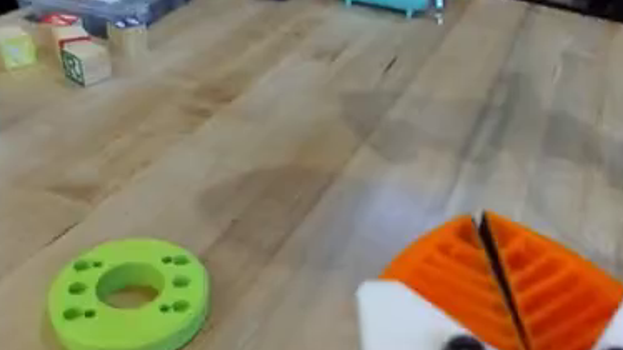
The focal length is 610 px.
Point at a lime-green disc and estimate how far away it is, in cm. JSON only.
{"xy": [114, 335], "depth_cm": 32.5}
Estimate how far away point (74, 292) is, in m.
0.353
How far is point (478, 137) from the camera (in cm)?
57.4
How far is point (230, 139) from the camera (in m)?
0.527
